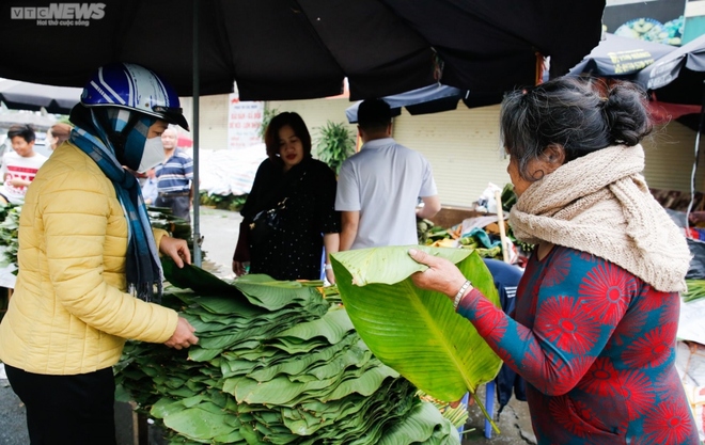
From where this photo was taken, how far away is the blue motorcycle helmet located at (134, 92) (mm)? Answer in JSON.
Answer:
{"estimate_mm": 1856}
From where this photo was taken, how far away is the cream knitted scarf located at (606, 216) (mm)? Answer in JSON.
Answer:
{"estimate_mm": 1551}
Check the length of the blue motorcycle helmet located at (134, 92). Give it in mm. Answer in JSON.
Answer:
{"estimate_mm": 258}
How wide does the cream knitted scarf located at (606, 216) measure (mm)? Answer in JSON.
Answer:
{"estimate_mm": 270}
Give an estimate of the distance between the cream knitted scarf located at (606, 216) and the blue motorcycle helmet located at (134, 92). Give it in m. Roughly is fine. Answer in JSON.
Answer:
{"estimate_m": 1.26}
